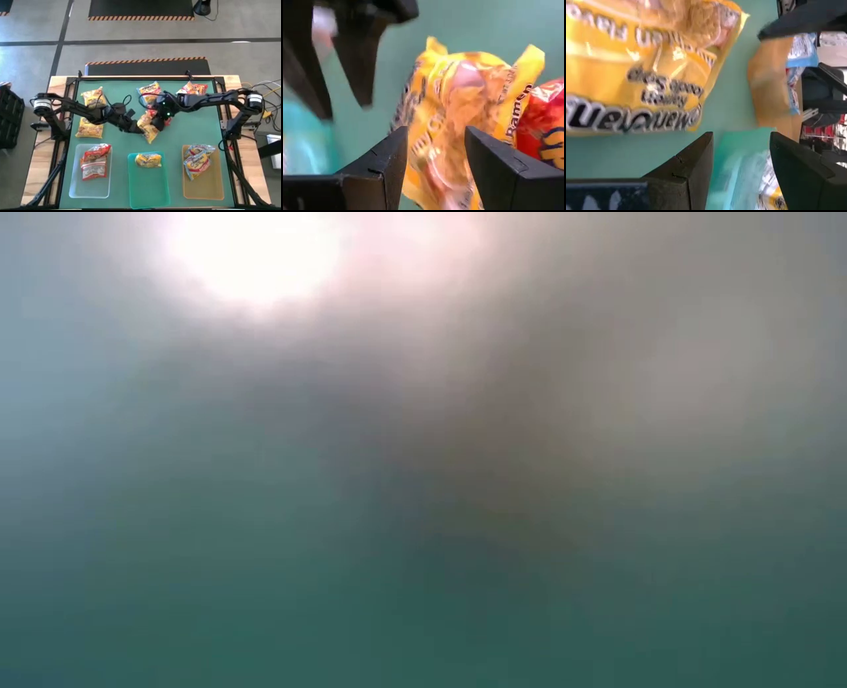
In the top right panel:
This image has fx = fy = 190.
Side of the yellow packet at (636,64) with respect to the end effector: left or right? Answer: Left.
